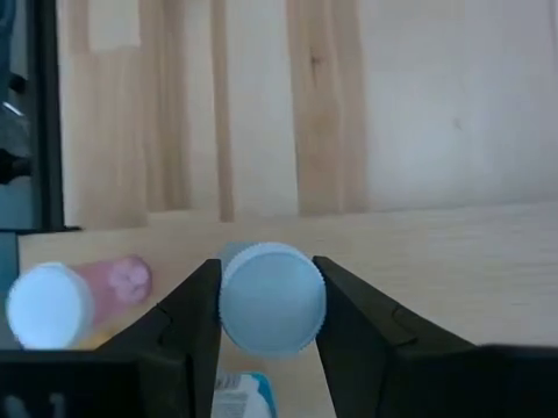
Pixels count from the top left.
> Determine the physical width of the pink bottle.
2.3 cm
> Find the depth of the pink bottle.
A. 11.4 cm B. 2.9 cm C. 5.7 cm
A
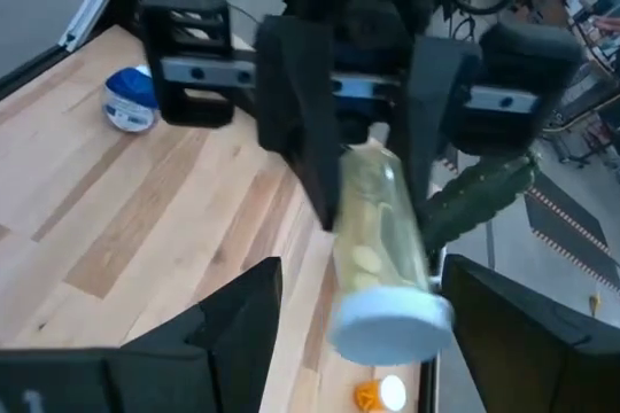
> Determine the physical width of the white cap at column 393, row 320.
2.6 cm
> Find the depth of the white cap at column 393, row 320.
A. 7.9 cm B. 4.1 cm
A
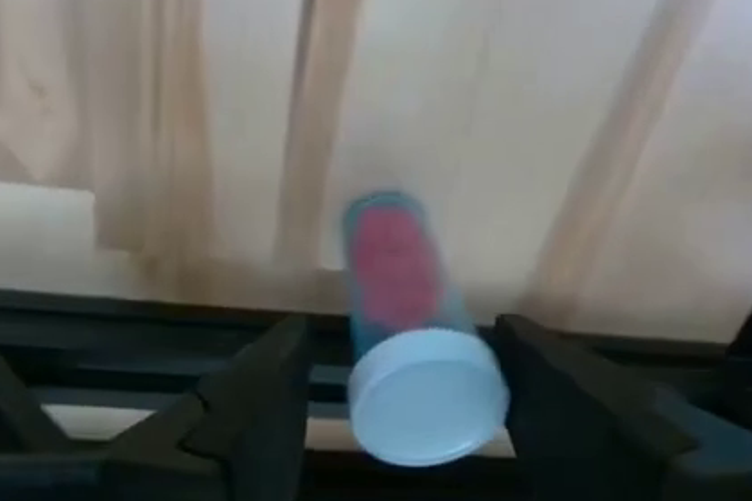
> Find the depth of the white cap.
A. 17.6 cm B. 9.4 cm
B
